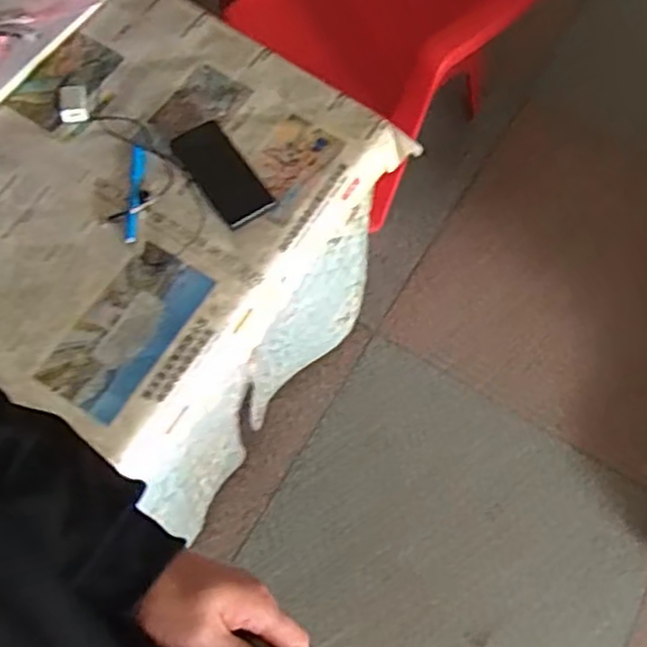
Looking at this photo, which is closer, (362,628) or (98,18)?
(98,18)

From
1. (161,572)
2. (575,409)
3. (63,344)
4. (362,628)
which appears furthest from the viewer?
(575,409)

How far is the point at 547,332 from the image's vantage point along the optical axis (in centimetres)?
160.2

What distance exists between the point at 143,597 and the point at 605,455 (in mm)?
1277

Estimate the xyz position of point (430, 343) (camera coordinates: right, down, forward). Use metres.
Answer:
(0.245, 0.045, 1.572)

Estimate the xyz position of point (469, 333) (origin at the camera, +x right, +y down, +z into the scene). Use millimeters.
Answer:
(336, 23, 1579)

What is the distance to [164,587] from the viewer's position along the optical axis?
427 mm

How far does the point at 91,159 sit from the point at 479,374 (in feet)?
3.169

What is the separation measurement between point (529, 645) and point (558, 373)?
57.3 cm

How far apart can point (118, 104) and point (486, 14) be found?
67.2 centimetres

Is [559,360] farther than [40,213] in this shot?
Yes

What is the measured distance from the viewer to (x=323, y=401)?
1520 mm

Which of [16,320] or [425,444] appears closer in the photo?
[16,320]

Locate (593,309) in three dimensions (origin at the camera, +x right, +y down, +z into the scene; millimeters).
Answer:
(660, -33, 1668)

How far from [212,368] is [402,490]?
72.2cm

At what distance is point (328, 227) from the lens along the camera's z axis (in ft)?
3.213

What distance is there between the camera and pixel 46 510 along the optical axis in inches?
16.71

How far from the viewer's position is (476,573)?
1.402 m

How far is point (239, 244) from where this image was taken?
881mm

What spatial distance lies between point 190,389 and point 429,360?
2.715ft

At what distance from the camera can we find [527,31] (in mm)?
1937

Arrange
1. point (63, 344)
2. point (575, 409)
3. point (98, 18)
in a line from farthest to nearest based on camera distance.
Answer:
point (575, 409)
point (98, 18)
point (63, 344)

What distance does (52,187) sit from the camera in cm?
90.0
